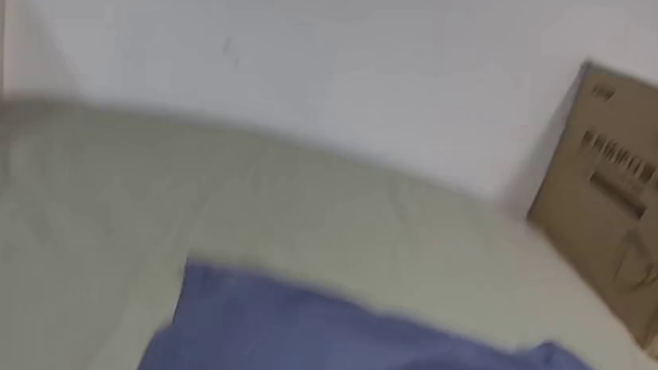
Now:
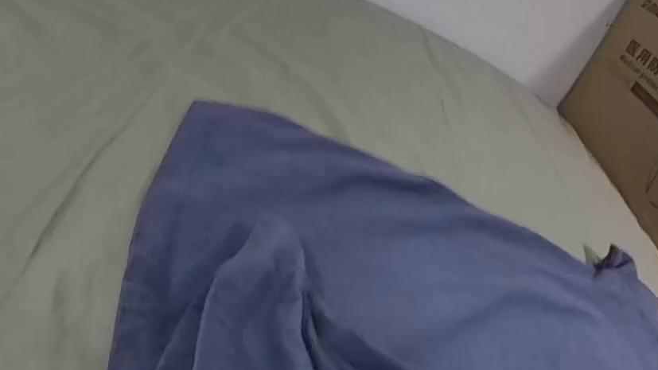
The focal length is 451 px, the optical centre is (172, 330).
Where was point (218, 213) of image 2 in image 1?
out of view
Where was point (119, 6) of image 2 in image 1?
[119, 194]
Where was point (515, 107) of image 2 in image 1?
[481, 226]
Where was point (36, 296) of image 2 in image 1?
out of view
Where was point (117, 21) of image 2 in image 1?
[117, 210]
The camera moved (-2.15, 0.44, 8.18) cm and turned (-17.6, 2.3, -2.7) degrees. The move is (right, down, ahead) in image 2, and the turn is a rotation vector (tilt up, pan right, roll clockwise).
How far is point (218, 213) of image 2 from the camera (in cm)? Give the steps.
Same point in image 1: out of view, so can't triangulate
Estimated depth ≈ 24.0 cm
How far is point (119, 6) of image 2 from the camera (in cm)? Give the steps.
Same point in image 1: (119, 194)
Lens distortion: too large to triangulate
Estimated depth ≈ 40.8 cm
